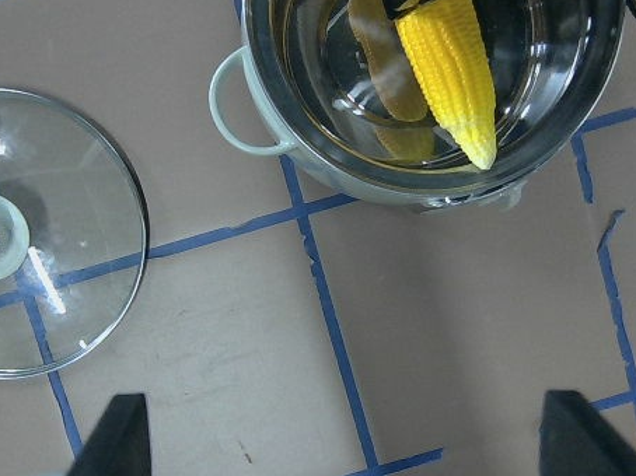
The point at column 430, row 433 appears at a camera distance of 571mm.
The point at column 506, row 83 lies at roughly 491mm from the camera.
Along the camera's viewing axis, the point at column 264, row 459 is 563mm out.
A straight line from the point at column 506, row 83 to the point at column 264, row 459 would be 366mm long.
